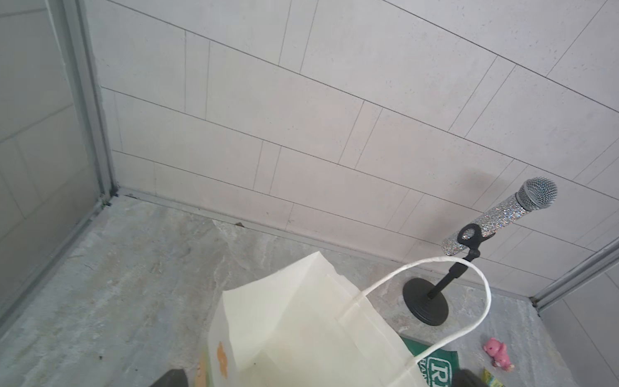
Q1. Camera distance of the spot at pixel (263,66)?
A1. 49.5 cm.

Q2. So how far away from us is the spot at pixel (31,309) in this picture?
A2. 40.4 cm.

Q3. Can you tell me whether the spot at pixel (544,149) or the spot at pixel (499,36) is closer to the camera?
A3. The spot at pixel (499,36).

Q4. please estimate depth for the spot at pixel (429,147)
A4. 55.5 cm.

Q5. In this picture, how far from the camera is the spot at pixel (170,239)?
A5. 55.9 cm.

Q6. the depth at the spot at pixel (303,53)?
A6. 48.1 cm.

